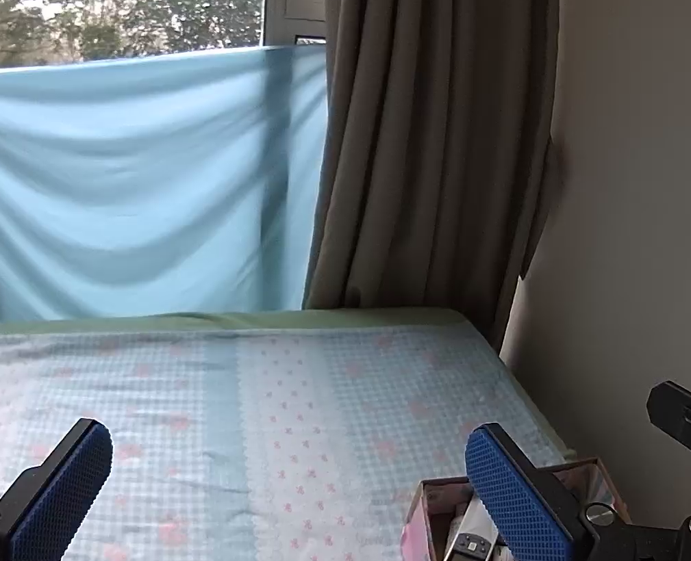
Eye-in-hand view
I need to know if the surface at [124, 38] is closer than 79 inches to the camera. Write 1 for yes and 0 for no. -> 1
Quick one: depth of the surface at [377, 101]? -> The depth is 33.7 inches.
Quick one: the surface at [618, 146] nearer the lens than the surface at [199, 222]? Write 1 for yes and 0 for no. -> 1
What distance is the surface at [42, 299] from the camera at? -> 40.9 inches or so.
